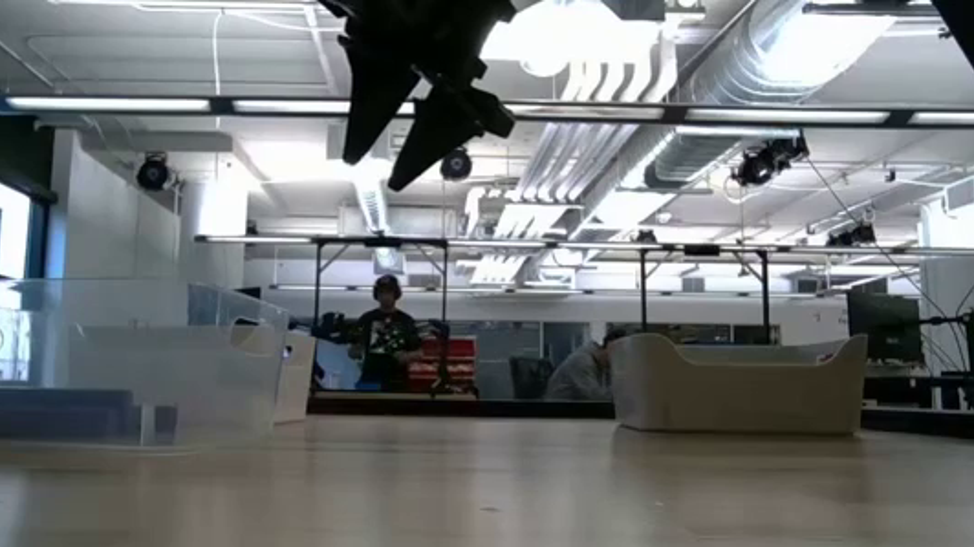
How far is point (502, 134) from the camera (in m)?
0.463
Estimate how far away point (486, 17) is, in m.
0.391
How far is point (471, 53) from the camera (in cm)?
39.9
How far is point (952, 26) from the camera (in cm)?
40.2
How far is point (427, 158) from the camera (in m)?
0.438
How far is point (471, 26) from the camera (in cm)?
38.8
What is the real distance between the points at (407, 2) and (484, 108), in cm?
14.1
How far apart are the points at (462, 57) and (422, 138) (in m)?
0.069
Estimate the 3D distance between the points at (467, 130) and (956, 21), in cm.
33.1
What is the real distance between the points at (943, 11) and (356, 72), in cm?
39.8
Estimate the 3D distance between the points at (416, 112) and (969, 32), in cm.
37.2
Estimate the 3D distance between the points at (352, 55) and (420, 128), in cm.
7.9
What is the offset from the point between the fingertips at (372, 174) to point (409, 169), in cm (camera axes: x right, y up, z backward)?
2.6, 0.7, -1.3
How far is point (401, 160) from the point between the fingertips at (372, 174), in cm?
3.2
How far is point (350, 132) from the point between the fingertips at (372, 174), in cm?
3.7
